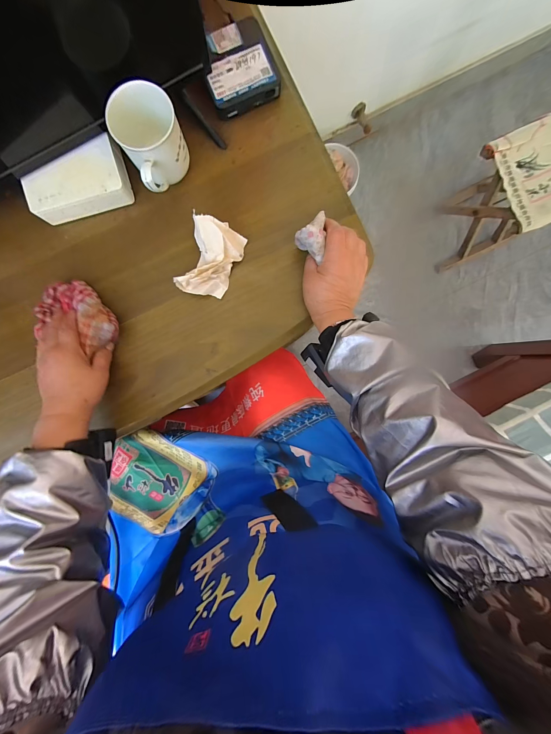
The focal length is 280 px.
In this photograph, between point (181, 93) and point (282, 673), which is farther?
point (181, 93)

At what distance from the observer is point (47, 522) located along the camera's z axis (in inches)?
10.74

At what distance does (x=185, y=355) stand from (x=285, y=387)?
0.18 metres

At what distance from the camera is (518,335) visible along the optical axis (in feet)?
3.27

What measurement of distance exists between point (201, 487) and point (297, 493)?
189 mm

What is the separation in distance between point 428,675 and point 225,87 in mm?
611

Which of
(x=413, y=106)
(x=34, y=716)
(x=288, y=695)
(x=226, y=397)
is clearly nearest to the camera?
(x=288, y=695)

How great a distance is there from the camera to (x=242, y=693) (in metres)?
0.14

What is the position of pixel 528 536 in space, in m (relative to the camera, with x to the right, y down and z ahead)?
(0.155, 0.104, 0.168)

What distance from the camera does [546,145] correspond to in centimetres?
64.1

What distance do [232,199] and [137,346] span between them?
26.3cm

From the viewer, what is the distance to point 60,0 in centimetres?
31.4

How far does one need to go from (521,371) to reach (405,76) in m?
0.88

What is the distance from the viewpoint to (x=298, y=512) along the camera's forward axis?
1.055ft

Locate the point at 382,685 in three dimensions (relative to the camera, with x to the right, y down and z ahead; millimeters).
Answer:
(53, 157, 135)

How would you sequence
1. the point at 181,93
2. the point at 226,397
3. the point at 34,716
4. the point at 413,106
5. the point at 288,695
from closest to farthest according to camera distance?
the point at 288,695, the point at 34,716, the point at 181,93, the point at 226,397, the point at 413,106

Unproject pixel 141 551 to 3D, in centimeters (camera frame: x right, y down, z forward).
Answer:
(-21.4, 29.4, 43.9)

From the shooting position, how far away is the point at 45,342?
365 millimetres

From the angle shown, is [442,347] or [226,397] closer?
[226,397]

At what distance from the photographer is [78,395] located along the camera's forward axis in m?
0.34

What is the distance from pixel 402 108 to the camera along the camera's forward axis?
96.2 cm

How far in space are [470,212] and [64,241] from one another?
3.366 ft

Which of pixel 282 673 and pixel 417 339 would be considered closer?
pixel 282 673
